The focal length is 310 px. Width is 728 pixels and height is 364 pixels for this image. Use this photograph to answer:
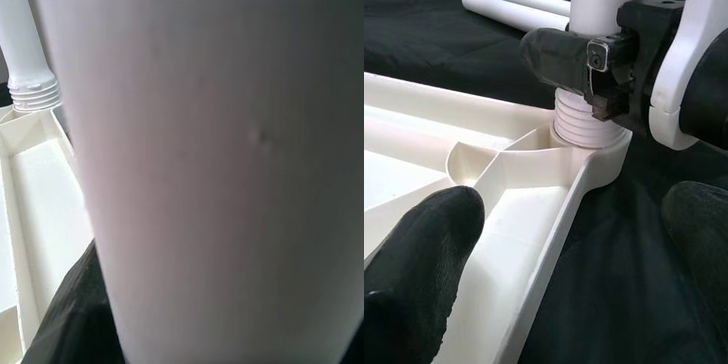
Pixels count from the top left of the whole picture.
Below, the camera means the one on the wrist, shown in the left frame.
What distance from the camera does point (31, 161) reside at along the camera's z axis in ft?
0.91

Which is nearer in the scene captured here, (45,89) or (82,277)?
(82,277)

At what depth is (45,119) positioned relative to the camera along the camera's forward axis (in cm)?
30.5

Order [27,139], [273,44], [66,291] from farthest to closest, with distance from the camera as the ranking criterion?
1. [27,139]
2. [66,291]
3. [273,44]

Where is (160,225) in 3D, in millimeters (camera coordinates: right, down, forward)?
(-4, 7, 51)

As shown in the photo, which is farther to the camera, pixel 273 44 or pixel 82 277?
pixel 82 277

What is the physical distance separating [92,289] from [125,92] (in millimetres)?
40

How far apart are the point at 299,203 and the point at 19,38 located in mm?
343

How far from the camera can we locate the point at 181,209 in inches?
1.93

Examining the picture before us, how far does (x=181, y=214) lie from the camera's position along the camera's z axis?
0.05 meters

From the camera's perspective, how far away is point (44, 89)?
0.33m

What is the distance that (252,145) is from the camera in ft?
0.14

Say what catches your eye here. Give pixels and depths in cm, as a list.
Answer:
- leg [241, 167]: 4.5 cm

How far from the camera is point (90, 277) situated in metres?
0.06

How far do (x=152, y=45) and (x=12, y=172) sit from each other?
0.26 meters

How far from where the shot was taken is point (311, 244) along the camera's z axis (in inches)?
1.98

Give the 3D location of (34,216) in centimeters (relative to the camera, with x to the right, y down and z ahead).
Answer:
(-10.2, 2.3, 21.0)
